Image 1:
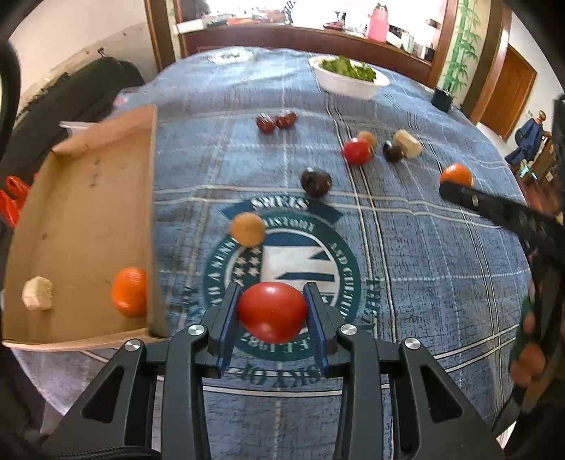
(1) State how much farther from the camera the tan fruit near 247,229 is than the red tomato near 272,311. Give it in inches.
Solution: 2.3 inches
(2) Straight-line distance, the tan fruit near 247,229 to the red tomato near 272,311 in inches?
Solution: 2.9 inches
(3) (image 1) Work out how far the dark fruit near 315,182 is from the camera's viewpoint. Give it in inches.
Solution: 7.2 inches
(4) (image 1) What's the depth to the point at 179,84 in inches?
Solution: 14.0 inches
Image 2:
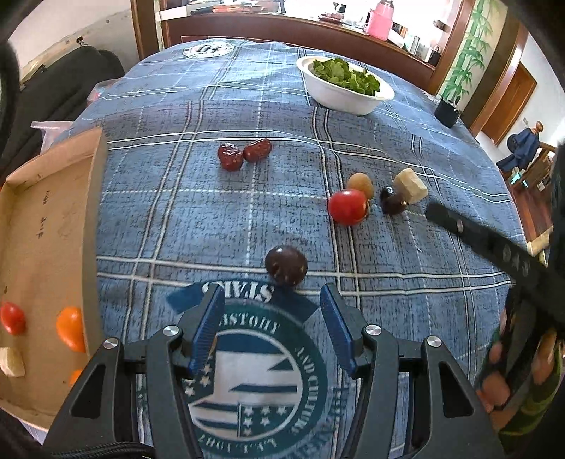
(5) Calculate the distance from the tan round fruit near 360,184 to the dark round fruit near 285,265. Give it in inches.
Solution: 4.0 inches
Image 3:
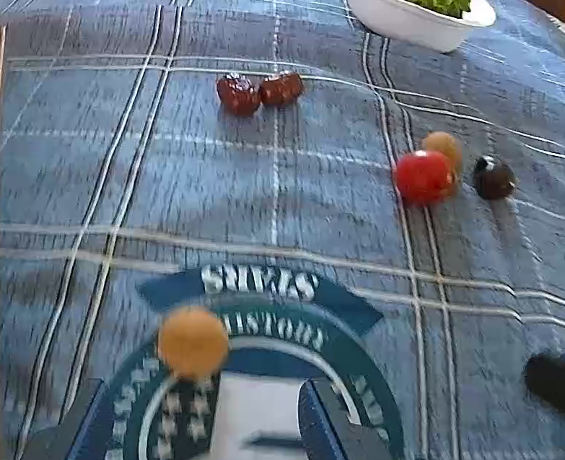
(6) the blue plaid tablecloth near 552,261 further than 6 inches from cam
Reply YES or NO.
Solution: YES
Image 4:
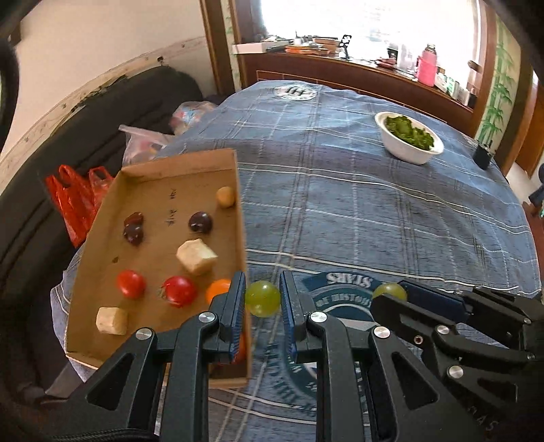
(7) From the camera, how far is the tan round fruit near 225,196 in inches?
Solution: 10.3 inches
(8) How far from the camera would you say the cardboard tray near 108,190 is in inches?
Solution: 10.2 inches
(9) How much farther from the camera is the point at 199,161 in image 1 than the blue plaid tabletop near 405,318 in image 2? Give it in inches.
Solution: 3.1 inches
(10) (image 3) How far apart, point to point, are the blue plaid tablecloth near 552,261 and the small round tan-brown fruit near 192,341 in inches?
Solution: 8.5 inches
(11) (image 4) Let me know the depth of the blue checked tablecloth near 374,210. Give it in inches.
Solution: 10.0 inches
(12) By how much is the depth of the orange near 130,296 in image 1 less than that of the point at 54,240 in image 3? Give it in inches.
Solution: 2.7 inches
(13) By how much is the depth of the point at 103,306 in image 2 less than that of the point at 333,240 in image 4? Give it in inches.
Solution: 4.3 inches
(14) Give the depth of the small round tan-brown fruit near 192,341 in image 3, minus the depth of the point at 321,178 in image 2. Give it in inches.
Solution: -2.1 inches
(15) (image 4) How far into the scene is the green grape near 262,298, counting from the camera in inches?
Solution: 4.3 inches
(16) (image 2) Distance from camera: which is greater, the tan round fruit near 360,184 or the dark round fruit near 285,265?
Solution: the tan round fruit
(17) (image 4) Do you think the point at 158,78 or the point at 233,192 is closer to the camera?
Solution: the point at 233,192
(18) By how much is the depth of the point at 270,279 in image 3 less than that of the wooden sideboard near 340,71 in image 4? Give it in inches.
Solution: 18.1 inches
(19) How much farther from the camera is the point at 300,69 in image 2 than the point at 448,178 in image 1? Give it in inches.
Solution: 3.9 inches
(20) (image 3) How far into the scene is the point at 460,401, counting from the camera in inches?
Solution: 6.8 inches
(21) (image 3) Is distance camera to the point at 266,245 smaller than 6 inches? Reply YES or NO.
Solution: NO
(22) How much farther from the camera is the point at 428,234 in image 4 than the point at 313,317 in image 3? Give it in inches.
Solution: 1.5 inches
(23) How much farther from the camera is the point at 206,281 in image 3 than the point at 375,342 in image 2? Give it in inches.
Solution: 4.6 inches
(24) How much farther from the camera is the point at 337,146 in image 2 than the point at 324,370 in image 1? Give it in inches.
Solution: 6.3 inches
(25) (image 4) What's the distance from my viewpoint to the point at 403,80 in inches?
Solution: 20.1 inches
